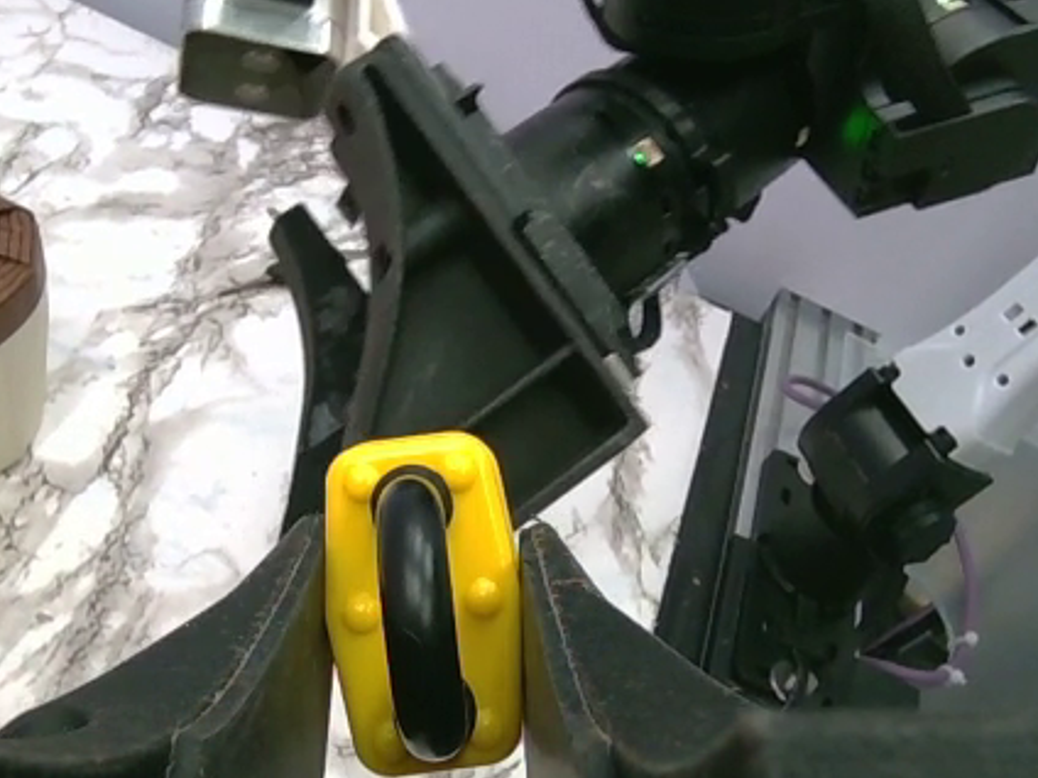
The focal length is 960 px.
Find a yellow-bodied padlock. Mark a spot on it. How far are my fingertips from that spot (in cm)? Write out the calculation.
Where the fingertips would meet: at (430, 548), depth ≈ 14.9 cm
Yellow-bodied padlock: at (419, 527), depth ≈ 11.8 cm
Ahead = object depth - fingertip depth = 11.8 - 14.9 = -3.1 cm
Right of the fingertips ≈ 0.0 cm
Down from the fingertips ≈ -0.7 cm
Total distance = sqrt(ahead^2 + right^2 + down^2) = sqrt((-3.1)^2 + 0.0^2 + (-0.7)^2) = 3.2 cm
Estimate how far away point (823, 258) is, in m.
0.782
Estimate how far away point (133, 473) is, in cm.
50.1
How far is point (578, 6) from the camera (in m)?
0.709
